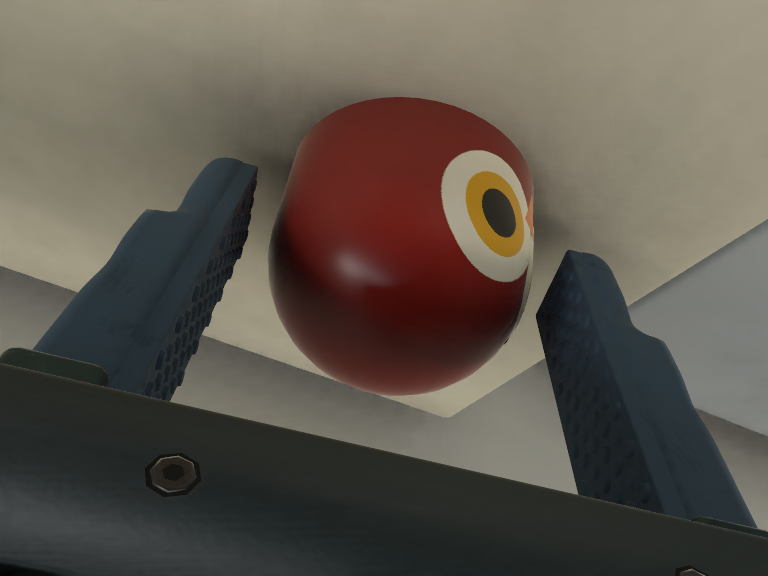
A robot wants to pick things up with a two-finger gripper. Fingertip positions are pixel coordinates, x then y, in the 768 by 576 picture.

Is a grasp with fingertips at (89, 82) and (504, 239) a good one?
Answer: No

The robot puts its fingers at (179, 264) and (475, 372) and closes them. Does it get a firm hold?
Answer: No

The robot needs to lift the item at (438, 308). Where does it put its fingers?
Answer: [[214, 151], [576, 299]]

